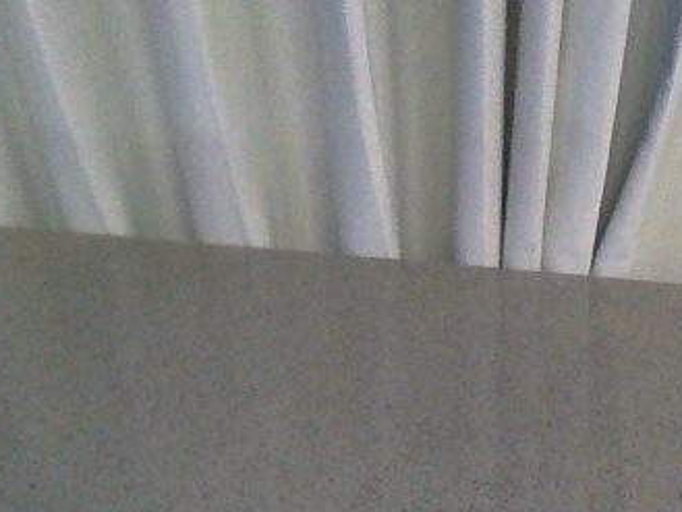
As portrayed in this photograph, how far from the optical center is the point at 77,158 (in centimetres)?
76.1

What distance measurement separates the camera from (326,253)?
715 mm

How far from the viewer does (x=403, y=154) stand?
67.7 cm

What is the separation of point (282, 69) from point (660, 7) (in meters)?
0.293

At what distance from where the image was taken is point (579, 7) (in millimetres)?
548

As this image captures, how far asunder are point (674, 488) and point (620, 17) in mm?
304

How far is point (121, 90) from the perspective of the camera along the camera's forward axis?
74.5 centimetres

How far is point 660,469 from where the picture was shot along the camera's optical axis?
16.81 inches

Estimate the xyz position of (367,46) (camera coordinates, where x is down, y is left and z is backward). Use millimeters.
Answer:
(-150, -21, -622)

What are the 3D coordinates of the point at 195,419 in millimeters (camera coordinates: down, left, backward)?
(101, 88, -512)

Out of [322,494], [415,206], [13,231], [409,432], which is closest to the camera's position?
[322,494]

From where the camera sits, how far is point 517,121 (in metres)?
0.608

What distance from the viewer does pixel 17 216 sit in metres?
0.844

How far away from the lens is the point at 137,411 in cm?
52.5

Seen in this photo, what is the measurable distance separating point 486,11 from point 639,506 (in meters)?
0.346

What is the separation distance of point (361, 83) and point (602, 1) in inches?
7.21

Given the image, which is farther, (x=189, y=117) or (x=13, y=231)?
(x=13, y=231)

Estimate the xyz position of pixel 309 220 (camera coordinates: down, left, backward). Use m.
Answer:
(-0.029, 0.026, -0.743)

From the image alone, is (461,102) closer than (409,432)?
No

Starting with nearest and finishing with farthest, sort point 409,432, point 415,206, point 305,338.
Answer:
point 409,432, point 305,338, point 415,206

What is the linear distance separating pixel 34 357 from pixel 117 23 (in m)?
0.282

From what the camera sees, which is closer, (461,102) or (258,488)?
(258,488)

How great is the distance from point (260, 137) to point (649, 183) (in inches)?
12.67
